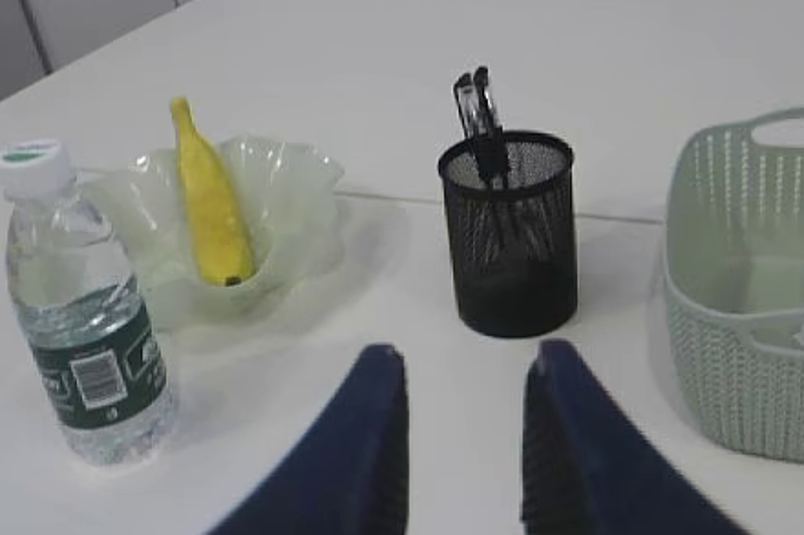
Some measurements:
Input: The pen holder width?
Output: It's about 3.0 inches across.
Input: how long is the pen holder
Output: 5.1 inches or so.
Input: What's the camera depth reading for the pen holder?
Output: It's 20.4 inches away.
